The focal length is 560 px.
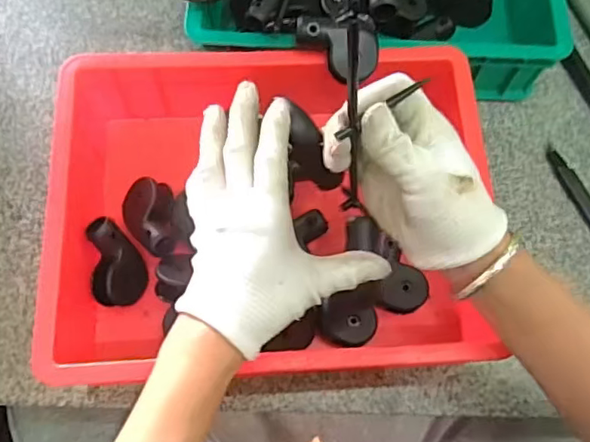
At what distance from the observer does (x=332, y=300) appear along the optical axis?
46.1 cm

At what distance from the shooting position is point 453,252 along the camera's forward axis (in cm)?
33.2

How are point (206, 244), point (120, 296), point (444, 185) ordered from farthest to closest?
point (120, 296), point (206, 244), point (444, 185)

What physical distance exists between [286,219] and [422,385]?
215mm

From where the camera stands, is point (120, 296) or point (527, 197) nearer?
point (120, 296)

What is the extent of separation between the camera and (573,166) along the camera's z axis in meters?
0.54

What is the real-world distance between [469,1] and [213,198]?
36.1cm

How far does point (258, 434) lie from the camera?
114.2cm

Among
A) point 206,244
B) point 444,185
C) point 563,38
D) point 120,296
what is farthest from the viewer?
point 563,38

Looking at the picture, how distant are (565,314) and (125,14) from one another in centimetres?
49.6

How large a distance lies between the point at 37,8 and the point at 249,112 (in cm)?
34.8

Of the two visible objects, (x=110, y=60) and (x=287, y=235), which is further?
(x=110, y=60)

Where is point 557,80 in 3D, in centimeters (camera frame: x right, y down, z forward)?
(26.8, -14.4, 57.7)

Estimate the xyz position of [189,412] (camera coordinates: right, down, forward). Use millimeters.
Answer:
(-59, 108, 318)

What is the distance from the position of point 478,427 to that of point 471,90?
332 mm

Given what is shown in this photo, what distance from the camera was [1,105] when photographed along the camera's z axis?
54.2 centimetres

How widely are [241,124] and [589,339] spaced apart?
0.25m

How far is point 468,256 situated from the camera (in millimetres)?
327

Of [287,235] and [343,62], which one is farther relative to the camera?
[343,62]

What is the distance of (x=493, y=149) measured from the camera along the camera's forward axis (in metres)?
0.55

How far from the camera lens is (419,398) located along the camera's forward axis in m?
0.47

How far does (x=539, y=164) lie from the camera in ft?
1.78

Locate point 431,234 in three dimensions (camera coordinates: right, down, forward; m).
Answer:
(0.081, 0.008, 0.336)
